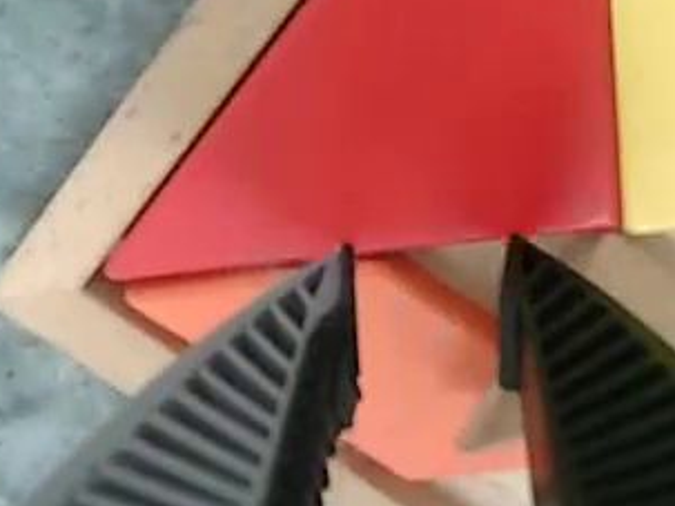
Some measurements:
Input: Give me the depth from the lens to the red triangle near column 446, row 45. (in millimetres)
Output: 120 millimeters.
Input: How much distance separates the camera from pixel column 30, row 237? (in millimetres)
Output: 139 millimeters.
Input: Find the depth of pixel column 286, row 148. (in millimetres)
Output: 128 millimeters.
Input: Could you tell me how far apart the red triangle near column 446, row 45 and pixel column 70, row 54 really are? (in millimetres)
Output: 51 millimeters.
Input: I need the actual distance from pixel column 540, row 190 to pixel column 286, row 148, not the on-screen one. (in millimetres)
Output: 33 millimeters.
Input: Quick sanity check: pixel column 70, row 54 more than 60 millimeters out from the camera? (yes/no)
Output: Yes.
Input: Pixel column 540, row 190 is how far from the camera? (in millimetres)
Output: 126 millimeters.
